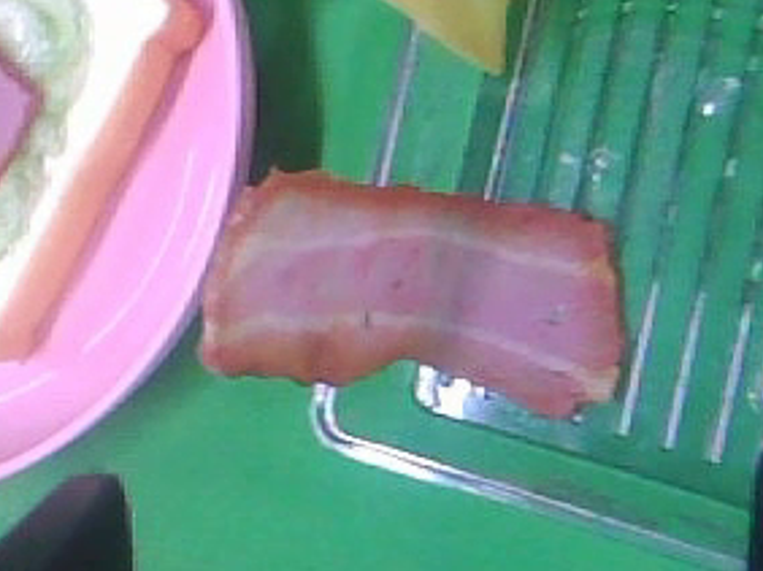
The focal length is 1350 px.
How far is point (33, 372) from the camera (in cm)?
36.5
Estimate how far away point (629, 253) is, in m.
0.33
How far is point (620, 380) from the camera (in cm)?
32.5
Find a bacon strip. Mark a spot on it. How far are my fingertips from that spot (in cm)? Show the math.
Where the fingertips would meet: at (422, 559), depth ~ 12.0 cm
Bacon strip: at (339, 282), depth ~ 28.8 cm
Forward = object depth - fingertip depth = 28.8 - 12.0 = 16.8 cm
Right of the fingertips ~ -1.7 cm
Down from the fingertips ~ -1.5 cm
Straight-line distance = sqrt(forward**2 + right**2 + down**2) = sqrt(16.8**2 + (-1.7)**2 + (-1.5)**2) = 17.0 cm
